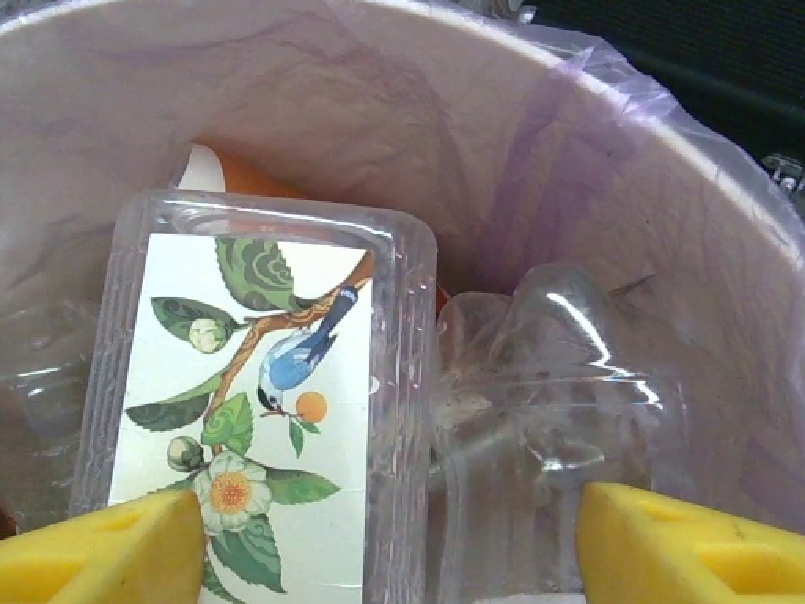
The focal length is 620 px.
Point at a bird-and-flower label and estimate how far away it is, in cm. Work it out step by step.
Pixel: (246, 409)
Edges: (118, 445), (365, 453)
Size in the image = sqrt((365 - 118)^2 + (453 - 445)^2) = 247 px
Physical size: about 3.8 cm
Depth = focal length * physical size / size in the image = 620 * 3.8 / 247 = 9.5 cm
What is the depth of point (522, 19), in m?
0.390
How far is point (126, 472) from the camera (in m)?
0.093
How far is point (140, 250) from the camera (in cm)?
10.0
